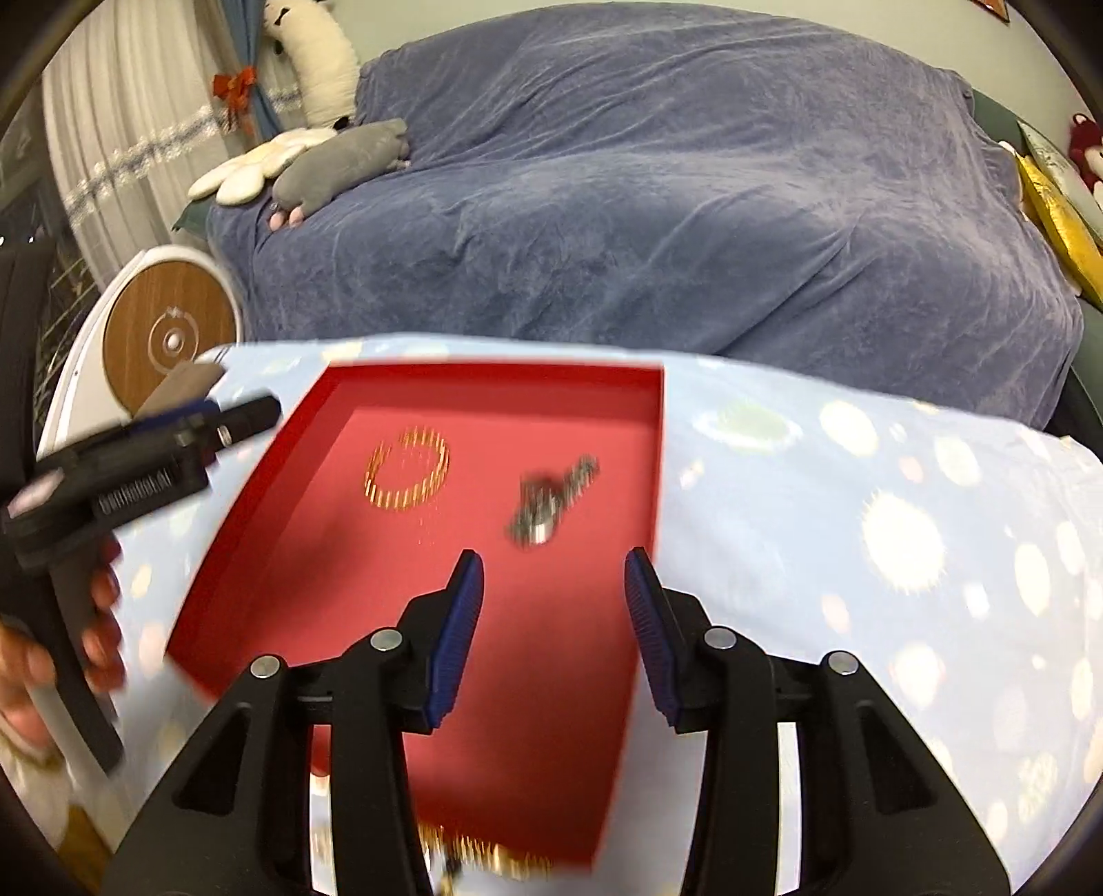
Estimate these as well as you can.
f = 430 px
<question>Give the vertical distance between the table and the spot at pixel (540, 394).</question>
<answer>about 17 millimeters</answer>
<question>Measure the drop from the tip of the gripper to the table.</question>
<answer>about 78 millimeters</answer>
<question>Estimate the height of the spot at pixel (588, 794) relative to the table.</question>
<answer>about 0 millimeters</answer>
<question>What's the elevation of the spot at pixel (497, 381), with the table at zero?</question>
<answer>about 26 millimeters</answer>
